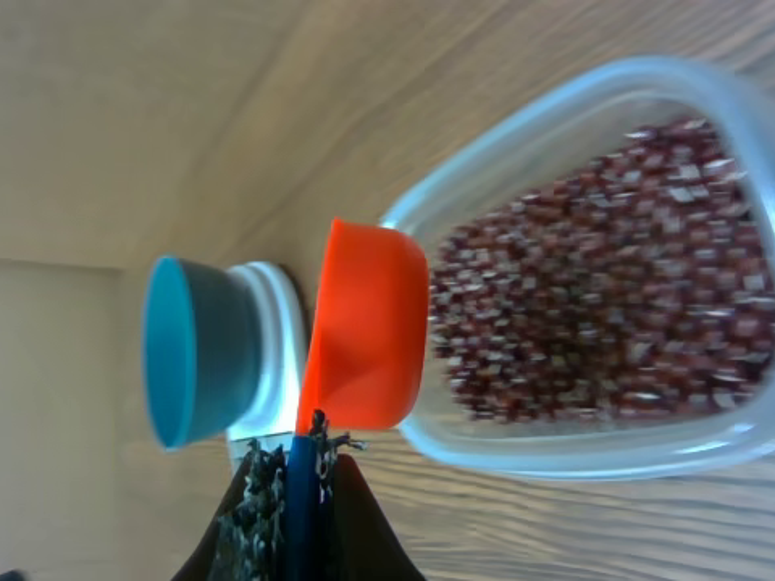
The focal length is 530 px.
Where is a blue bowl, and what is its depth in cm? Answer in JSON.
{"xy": [201, 347], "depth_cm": 38.6}
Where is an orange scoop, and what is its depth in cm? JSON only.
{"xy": [365, 355], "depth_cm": 13.1}
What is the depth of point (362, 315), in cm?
13.3
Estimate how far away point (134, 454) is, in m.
0.994
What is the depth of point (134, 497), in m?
0.981
